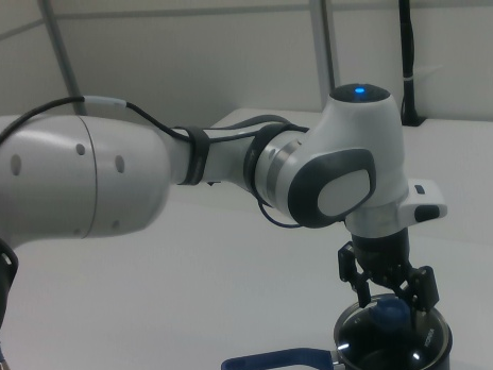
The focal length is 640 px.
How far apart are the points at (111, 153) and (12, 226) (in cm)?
9.9
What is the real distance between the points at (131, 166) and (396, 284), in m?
0.420
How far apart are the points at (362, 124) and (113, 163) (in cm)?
28.1
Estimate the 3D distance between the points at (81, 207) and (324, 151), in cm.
26.6
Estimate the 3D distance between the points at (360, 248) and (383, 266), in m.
0.037
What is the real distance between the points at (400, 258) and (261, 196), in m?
0.203
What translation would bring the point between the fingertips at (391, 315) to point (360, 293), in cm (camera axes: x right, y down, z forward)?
-4.4, -3.1, 0.2
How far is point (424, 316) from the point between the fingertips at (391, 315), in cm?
6.0
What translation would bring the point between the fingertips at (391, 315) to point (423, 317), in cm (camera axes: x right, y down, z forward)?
3.8, -0.1, -4.7
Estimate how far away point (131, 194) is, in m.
0.562
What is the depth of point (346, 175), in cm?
69.7
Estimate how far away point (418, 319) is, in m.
0.887
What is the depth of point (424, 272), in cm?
83.4
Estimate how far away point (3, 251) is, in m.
0.503
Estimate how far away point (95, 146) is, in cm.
54.5
